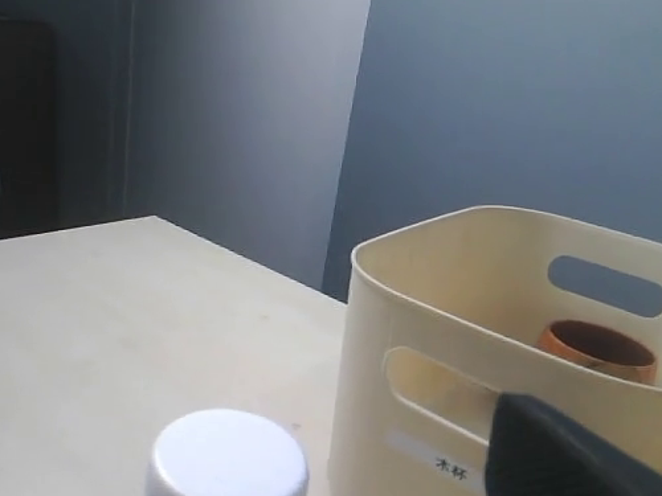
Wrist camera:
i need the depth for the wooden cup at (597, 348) Roughly 43.6 cm.
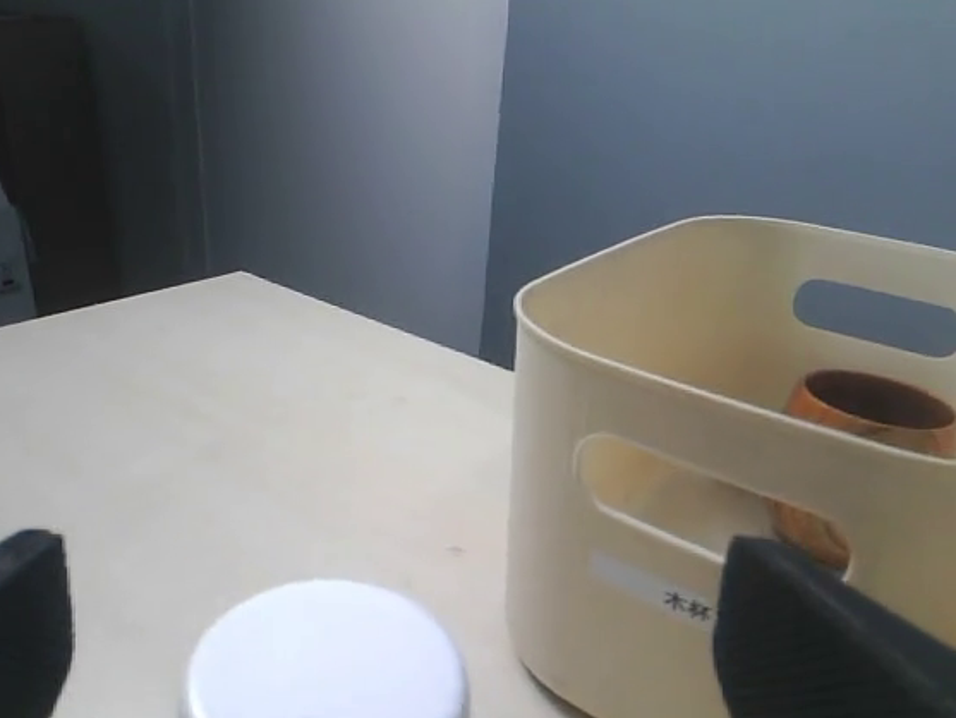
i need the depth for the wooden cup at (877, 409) Roughly 39.8 cm.
